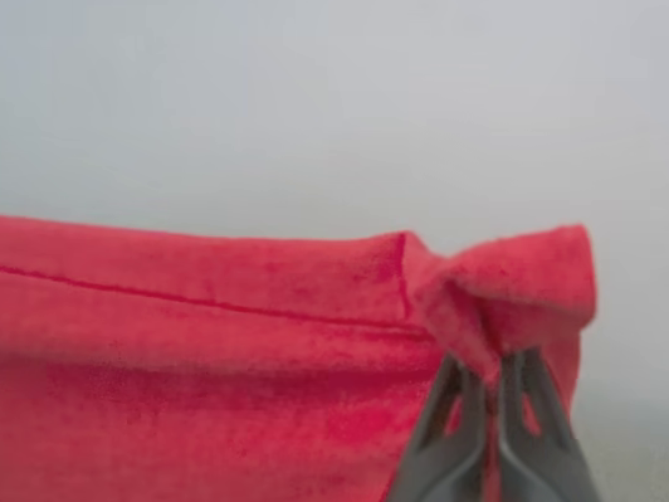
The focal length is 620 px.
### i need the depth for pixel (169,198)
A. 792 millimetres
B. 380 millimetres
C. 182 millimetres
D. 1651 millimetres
A.

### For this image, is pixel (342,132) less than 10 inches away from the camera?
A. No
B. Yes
A.

